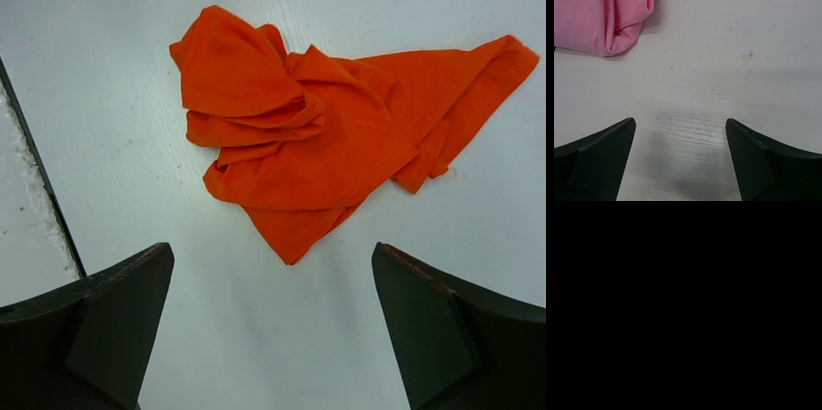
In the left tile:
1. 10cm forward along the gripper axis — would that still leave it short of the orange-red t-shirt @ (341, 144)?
yes
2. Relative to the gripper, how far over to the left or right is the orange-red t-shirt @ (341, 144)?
right: 6.3cm
